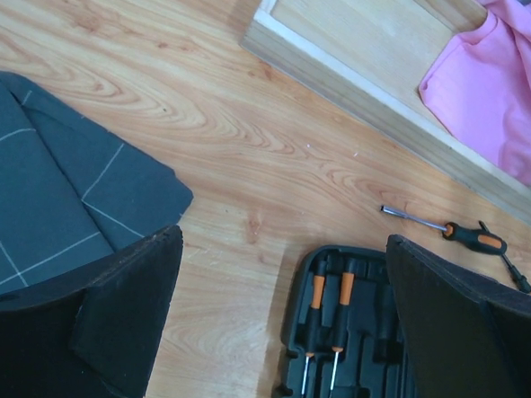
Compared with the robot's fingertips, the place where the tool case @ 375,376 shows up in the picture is lower.
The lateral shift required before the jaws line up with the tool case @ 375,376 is 9.6 cm right.
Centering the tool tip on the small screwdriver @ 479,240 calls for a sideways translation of 25.1 cm right.
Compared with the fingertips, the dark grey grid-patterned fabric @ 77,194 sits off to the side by 17.6 cm left.
